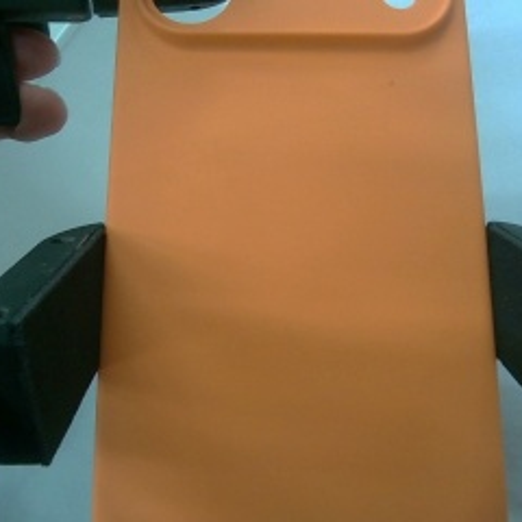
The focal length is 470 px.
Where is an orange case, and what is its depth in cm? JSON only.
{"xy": [296, 392], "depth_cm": 8.4}
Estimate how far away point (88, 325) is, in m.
0.079
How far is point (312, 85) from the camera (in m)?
0.089
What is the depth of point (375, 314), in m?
0.085
